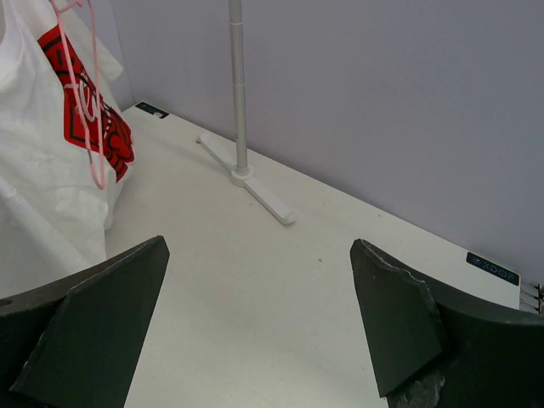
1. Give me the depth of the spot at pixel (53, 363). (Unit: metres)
approx. 0.073 m
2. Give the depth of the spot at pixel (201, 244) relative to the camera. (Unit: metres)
approx. 0.689 m
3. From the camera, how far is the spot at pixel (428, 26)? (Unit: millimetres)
approx. 533 mm
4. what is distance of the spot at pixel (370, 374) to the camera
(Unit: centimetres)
approx. 54.8 cm
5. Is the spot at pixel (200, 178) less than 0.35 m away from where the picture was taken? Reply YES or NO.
NO
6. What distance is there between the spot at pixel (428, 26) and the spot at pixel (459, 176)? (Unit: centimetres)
approx. 29.0 cm
